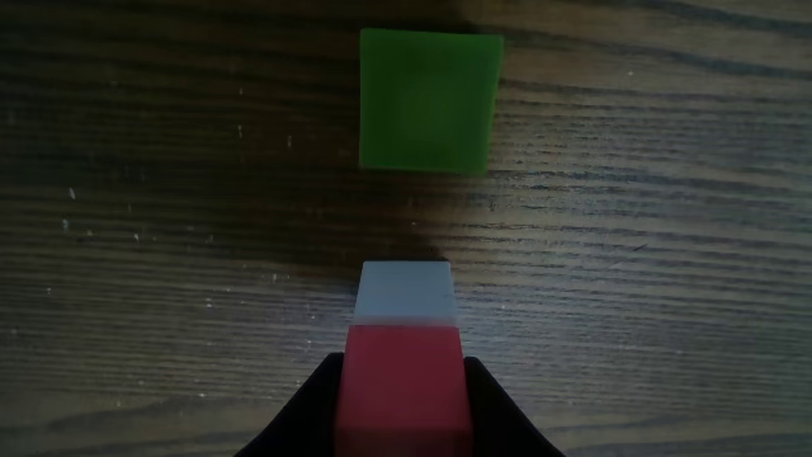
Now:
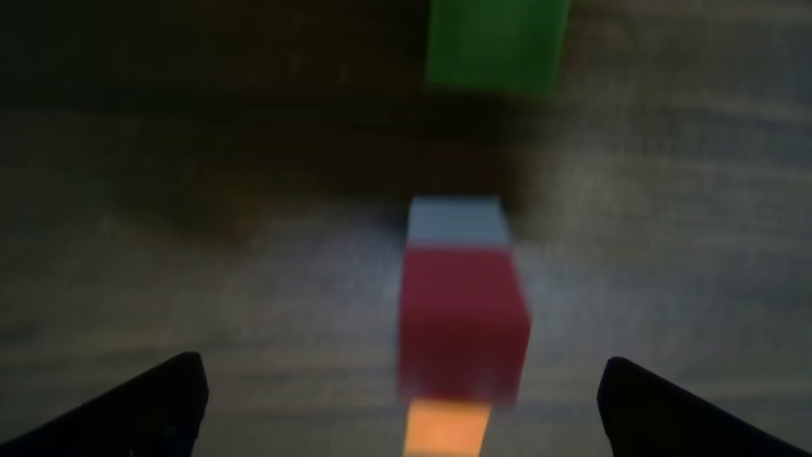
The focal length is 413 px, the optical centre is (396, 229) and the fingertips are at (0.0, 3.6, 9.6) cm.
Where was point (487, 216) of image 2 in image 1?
[439, 284]
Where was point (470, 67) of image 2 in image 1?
[403, 155]
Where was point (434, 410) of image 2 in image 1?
out of view
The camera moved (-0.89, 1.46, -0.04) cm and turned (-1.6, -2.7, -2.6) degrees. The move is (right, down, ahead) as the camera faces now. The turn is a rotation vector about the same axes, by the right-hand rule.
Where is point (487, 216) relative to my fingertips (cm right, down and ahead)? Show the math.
Same point in image 1: (439, 284)
Lens distortion: small
Without the rotation = (439, 284) rotated by (1.6, 2.7, 2.6) degrees = (456, 275)
Parallax in y = 275 - 216 = 59 px
Pixels from centre = 275 - 229 = 46 px
Depth = (focal length * move down - pixels from centre * move ahead) / parallax = (413 * 1.46 - 46 * (-0.04)) / 59 = (602.98 - (-1.84)) / 59 = 604.82 / 59 = 10.3 cm
Right of the camera = (x - centre x) * depth / focal length = (487 - 396) * 10.3 / 413 = 2.3 cm
Down from the camera = (y - centre y) * depth / focal length = (216 - 229) * 10.3 / 413 = -0.3 cm
Offset = (right, down, depth) - fingertips = (2.3, -0.3, 10.3) - (0.0, 3.6, 9.6) = (2.3, -3.9, 0.7) cm
Between the fingers? no
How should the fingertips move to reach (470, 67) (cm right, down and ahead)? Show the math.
Same point in image 1: (403, 155)
Lens distortion: small
Without the rotation = (403, 155) rotated by (1.6, 2.7, 2.6) degrees = (426, 144)
Parallax in y = 144 - 67 = 77 px
Pixels from centre = 144 - 229 = -85 px
Depth = (focal length * move down - pixels from centre * move ahead) / parallax = (413 * 1.46 - (-85) * (-0.04)) / 77 = (602.98 - 3.4) / 77 = 599.58 / 77 = 7.8 cm
Right of the camera = (x - centre x) * depth / focal length = (470 - 396) * 7.8 / 413 = 1.4 cm
Down from the camera = (y - centre y) * depth / focal length = (67 - 229) * 7.8 / 413 = -3.1 cm
Offset = (right, down, depth) - fingertips = (1.4, -3.1, 7.8) - (0.0, 3.6, 9.6) = (1.4, -6.7, -1.8) cm
Between the fingers? no
